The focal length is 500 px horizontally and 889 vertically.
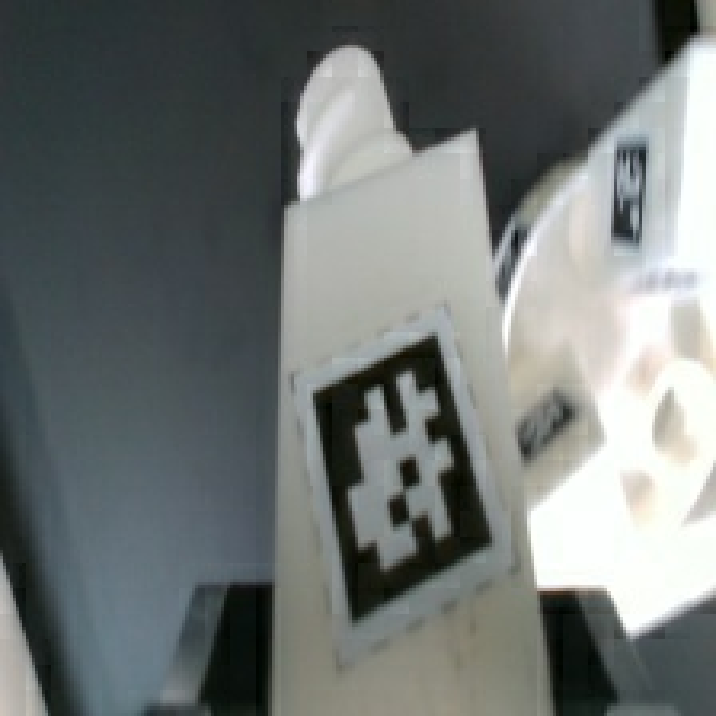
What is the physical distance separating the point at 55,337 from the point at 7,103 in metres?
0.061

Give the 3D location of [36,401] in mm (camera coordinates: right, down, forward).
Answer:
(-152, 13, 237)

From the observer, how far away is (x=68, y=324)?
233 millimetres

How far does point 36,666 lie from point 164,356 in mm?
111

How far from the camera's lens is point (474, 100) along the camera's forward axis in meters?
0.229

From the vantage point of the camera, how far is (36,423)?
9.36 inches

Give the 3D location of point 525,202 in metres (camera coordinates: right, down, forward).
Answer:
(0.075, -0.039, 0.233)

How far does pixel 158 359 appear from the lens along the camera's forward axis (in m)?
0.237

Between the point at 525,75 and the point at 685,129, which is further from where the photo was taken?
the point at 525,75

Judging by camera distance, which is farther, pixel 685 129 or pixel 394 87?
pixel 394 87

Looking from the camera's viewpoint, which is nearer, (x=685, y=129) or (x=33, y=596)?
(x=685, y=129)

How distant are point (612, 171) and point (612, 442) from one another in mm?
86

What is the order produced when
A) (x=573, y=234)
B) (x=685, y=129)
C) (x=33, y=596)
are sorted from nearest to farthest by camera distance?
(x=685, y=129) < (x=573, y=234) < (x=33, y=596)

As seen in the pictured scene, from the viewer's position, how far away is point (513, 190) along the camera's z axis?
23.4cm

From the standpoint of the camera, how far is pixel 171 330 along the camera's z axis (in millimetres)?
235

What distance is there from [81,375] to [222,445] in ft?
0.219

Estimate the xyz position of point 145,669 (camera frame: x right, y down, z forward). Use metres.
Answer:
(-0.108, 0.089, 0.253)

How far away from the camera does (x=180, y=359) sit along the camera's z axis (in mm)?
237

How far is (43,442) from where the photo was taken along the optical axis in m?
0.239

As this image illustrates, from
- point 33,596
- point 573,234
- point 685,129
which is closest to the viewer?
point 685,129

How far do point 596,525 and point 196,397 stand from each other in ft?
0.567

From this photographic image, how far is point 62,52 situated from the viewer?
221mm

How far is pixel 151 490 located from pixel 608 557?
0.647ft
